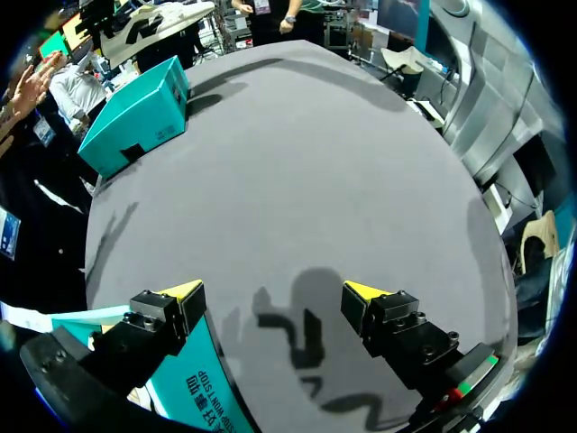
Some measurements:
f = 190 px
Q1. What's the straight distance from point column 306, row 158 over to point column 163, row 178 (m)? Digits only.
A1. 0.294

Q2. Could you work out the distance between point column 160, row 219 and point column 138, row 169 (m)? Digits only.
A2. 0.198

Q3. In the actual world, point column 349, row 64 is how far from point column 373, row 89 (m)? Digits only.
A3. 0.209

